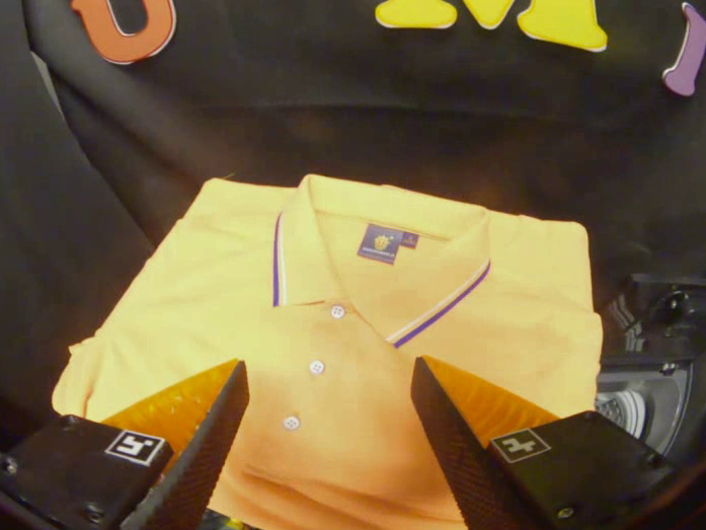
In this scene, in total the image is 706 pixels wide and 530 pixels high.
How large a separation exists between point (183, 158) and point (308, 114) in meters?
0.351

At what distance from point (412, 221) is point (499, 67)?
1.198ft

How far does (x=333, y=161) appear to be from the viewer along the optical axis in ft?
1.981

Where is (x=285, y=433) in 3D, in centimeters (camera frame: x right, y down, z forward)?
(-3.6, 11.0, 15.8)

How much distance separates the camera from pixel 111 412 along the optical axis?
15.8cm

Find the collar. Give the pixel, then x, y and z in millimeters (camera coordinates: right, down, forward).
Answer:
(375, 258), at (15, -5, 226)

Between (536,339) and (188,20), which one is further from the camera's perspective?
(188,20)

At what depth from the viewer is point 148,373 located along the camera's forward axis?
0.180 metres

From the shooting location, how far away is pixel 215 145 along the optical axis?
608mm

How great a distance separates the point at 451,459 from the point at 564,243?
21.6 cm

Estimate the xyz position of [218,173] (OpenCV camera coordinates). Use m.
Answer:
(-0.311, -0.238, 0.681)

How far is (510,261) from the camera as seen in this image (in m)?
0.220

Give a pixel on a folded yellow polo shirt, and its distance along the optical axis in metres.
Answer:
(345, 346), 0.192 metres

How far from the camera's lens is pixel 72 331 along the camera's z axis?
0.737m

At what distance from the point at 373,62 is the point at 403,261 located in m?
0.385

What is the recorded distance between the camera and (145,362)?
0.185m

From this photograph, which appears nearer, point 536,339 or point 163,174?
point 536,339

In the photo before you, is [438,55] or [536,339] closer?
[536,339]

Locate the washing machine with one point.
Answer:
[639,396]

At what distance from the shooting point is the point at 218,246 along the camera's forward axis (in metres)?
0.251
